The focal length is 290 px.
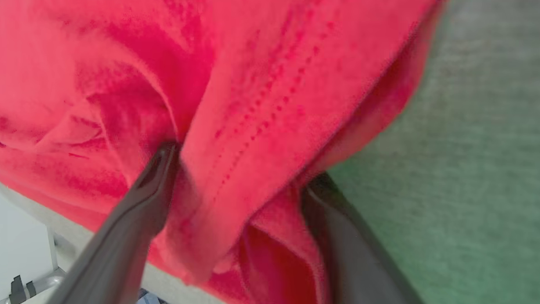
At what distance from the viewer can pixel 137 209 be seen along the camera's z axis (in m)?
0.073

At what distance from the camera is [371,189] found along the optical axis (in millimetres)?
85

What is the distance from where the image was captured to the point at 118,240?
64 millimetres

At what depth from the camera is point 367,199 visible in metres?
0.086

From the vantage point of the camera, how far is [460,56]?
6.5 cm

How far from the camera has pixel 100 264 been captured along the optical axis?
0.058 m
